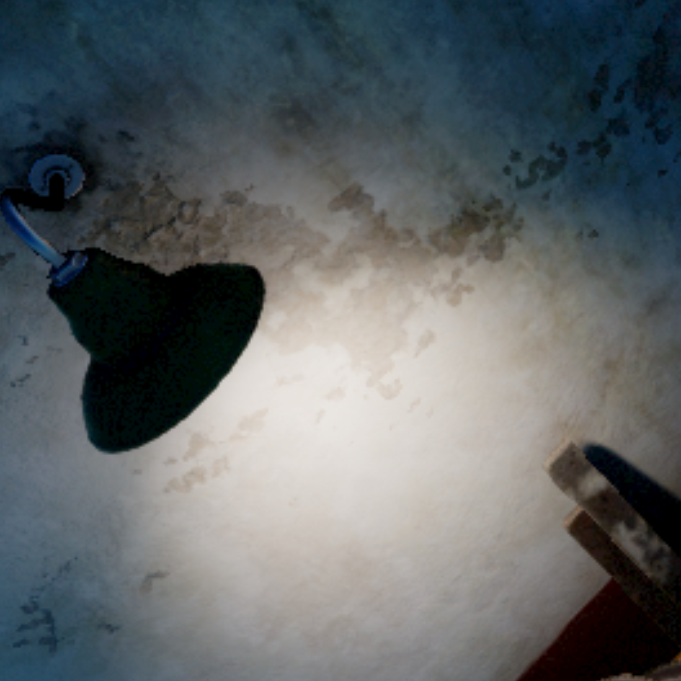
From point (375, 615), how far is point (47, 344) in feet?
5.20

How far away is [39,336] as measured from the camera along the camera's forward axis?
234cm

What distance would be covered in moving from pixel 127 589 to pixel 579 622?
1.92 m

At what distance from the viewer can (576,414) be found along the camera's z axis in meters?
3.11

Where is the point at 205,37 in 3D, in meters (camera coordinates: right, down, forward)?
(-0.33, -0.75, 2.05)

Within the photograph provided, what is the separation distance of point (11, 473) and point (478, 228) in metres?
1.42

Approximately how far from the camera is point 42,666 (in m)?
2.87

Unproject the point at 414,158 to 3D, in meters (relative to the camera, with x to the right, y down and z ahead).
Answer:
(0.21, -0.53, 2.38)

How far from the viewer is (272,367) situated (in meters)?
2.60

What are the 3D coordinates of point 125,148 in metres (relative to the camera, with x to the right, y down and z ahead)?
(-0.52, -0.49, 2.15)

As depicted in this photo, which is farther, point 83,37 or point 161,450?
point 161,450

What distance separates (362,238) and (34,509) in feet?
3.69

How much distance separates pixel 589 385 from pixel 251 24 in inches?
71.2

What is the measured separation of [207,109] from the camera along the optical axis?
2.15 metres

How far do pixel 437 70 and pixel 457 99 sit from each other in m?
0.11

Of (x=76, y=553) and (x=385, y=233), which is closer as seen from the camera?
(x=385, y=233)

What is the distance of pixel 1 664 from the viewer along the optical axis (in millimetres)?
2814

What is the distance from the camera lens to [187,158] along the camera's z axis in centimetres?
220

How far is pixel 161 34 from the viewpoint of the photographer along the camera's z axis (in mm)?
2025

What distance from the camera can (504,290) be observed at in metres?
2.72

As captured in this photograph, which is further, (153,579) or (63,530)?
(153,579)

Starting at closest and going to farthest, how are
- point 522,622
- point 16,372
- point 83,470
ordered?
1. point 16,372
2. point 83,470
3. point 522,622

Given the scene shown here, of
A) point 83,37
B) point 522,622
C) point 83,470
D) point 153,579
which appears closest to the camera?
point 83,37
